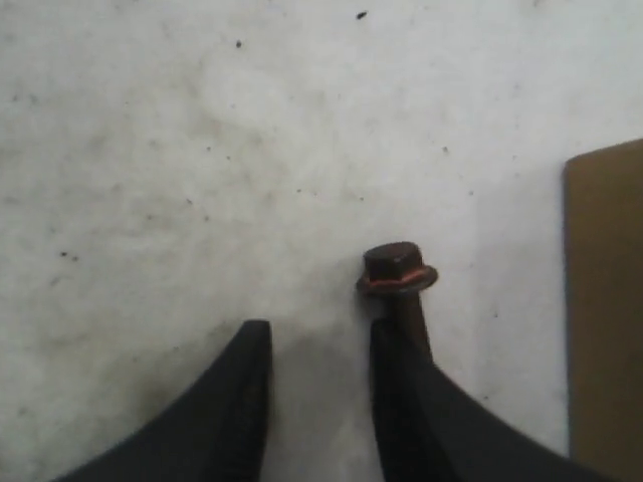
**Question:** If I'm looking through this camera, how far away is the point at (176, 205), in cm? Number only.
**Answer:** 12

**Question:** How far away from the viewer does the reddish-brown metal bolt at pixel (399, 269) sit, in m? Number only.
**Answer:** 0.12

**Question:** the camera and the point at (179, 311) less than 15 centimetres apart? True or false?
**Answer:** True

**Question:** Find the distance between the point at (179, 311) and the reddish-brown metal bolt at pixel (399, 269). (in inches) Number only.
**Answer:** 2

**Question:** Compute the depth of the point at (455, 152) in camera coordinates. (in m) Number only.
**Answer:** 0.14

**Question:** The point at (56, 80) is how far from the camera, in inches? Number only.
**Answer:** 4

